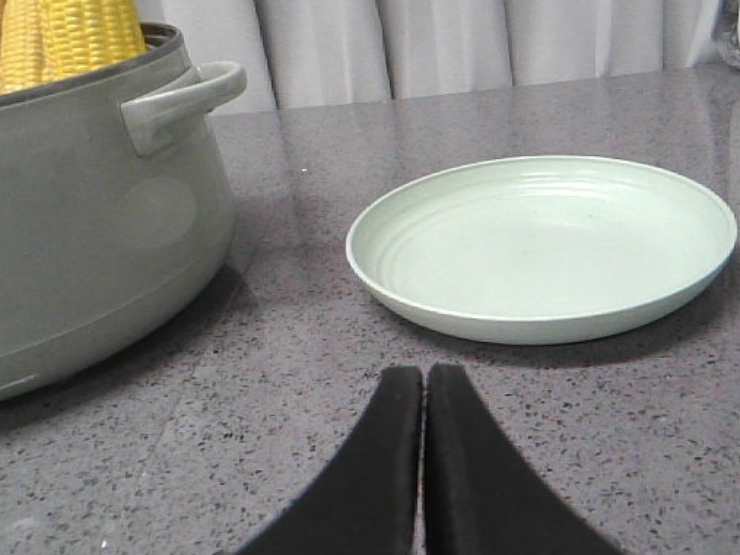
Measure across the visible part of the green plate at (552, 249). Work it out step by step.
Physical size ≈ 18.7 cm
Edge pixels: (346, 249), (733, 249)
Apparent size = 733 − 346 = 387 px
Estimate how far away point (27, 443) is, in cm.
30.5
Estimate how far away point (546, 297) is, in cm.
35.4
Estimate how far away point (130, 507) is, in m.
0.264
